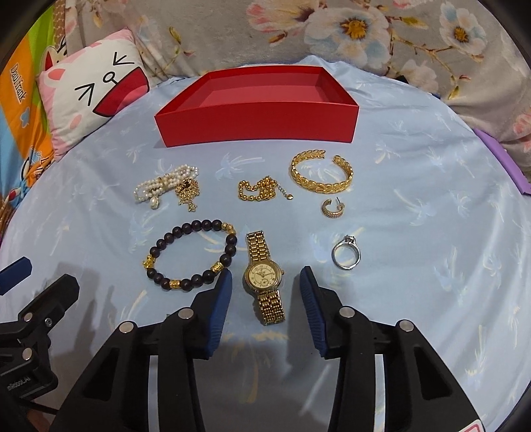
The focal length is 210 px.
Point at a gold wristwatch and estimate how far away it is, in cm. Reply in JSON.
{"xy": [262, 275], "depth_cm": 12.1}
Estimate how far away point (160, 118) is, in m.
0.201
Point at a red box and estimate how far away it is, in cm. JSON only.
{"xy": [255, 102], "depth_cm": 18.8}
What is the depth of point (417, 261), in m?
0.123
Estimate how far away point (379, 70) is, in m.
0.374
